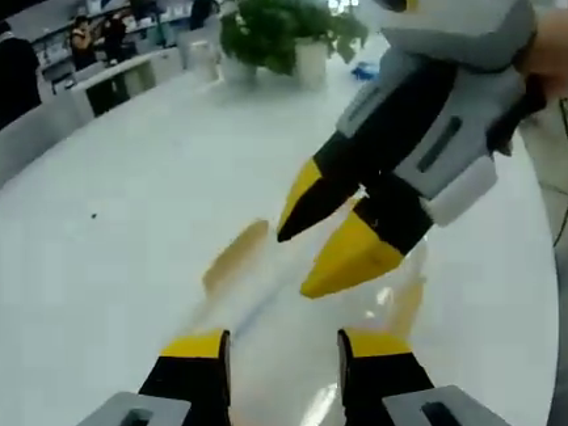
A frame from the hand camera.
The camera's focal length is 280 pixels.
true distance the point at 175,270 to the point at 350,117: 218 millimetres
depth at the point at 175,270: 262 millimetres
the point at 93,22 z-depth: 2924 millimetres
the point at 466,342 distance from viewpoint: 169 millimetres
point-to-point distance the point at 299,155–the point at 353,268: 305 millimetres
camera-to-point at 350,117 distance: 145 millimetres
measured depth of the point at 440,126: 93 millimetres
